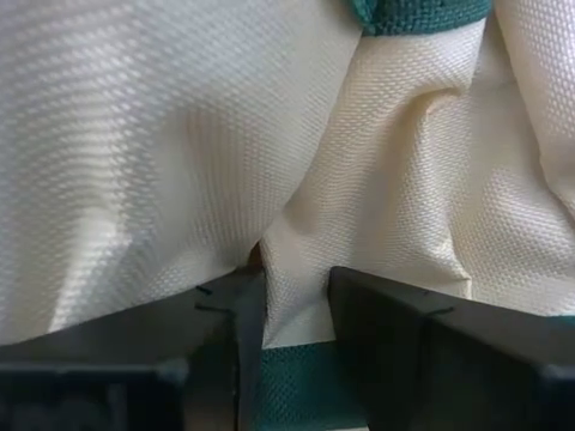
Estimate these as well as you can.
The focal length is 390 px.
Q: checking depth order, the spot at pixel <484, 182> or the spot at pixel <79, 159> nearer the camera?
A: the spot at pixel <79, 159>
Q: Depth to the spot at pixel <554, 25>, please.
A: 0.096 metres
Q: From where this photo was taken, how far away is the spot at pixel <343, 110>?
A: 0.094 metres
Q: In the actual world, the spot at pixel <484, 182> is how far from the spot at pixel <343, 110>?
A: 0.045 metres
Q: i need the depth for the spot at pixel <274, 145>
A: 0.080 metres
